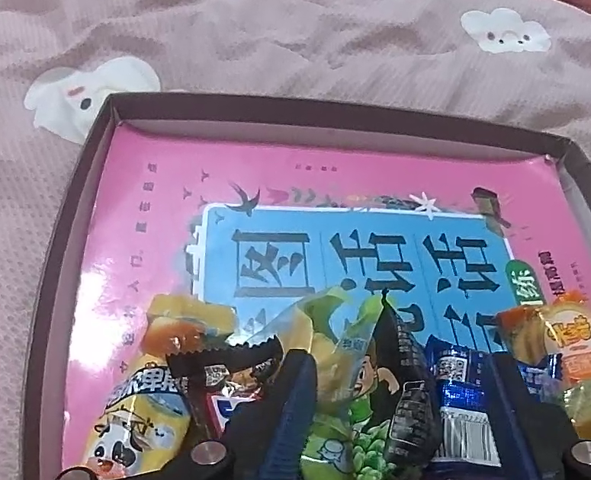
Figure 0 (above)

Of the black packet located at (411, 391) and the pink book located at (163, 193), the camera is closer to the black packet.
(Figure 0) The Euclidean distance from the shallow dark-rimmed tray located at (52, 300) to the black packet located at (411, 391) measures 5.6 in.
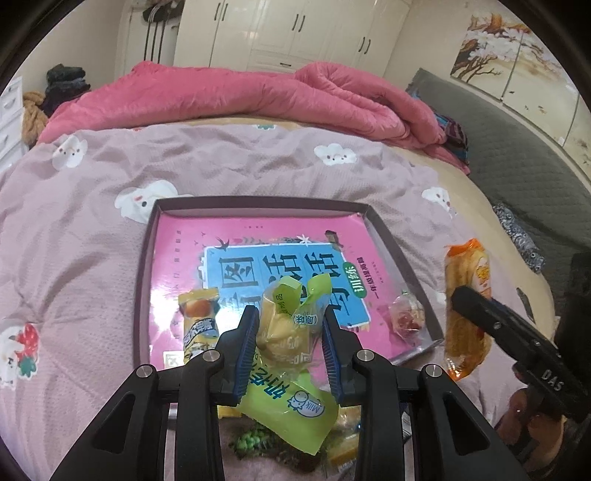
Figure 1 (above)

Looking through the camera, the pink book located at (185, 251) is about 9.0 in away.
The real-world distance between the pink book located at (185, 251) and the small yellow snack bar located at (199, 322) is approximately 3.8 in.
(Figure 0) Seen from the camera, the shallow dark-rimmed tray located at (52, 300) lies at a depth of 6.8 in.
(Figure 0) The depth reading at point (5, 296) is 7.4 in.
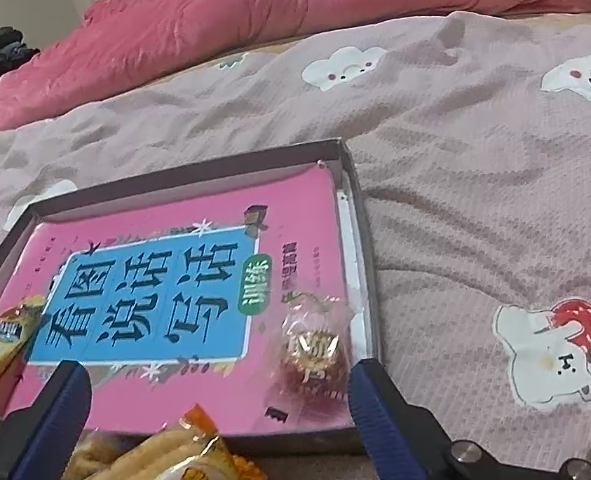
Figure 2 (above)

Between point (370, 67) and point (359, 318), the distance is 13.0 in.
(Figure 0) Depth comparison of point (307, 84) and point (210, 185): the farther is point (307, 84).
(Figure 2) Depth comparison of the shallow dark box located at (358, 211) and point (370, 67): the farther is point (370, 67).
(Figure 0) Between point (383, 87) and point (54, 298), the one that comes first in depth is point (54, 298).
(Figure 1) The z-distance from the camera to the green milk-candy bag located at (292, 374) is 4.0 in.
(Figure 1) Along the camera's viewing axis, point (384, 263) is 11.5 in out.
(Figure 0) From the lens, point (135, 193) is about 9.1 in away.
